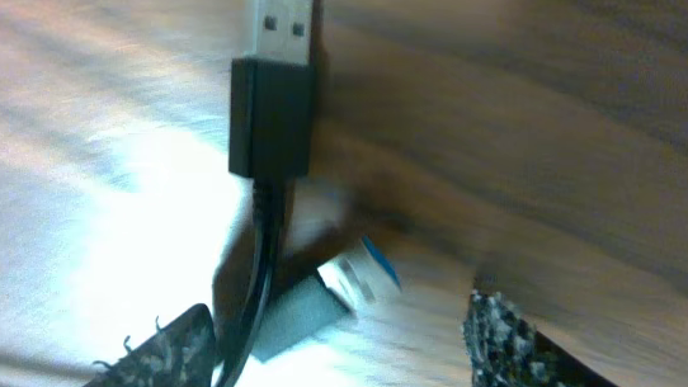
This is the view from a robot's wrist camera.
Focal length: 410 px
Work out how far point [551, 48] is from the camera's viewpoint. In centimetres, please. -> The camera is 7.9 centimetres from point [551, 48].
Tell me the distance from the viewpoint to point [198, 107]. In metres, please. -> That's 0.085 metres.
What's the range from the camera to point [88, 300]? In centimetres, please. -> The camera is 10.1 centimetres from point [88, 300].
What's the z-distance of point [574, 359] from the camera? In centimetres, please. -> Depth: 7.1 centimetres.
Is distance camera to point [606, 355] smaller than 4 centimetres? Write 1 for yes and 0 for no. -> 0
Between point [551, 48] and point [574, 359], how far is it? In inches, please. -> Roughly 2.2 inches.
